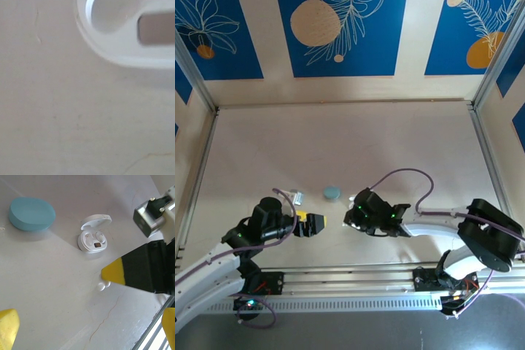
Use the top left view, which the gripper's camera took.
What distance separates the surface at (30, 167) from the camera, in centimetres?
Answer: 14.4
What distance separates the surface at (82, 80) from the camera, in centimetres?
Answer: 11.7
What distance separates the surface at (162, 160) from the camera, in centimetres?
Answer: 10.5
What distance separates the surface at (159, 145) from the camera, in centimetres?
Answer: 10.5
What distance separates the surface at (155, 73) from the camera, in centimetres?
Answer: 10.1
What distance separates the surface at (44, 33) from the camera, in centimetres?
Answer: 12.3
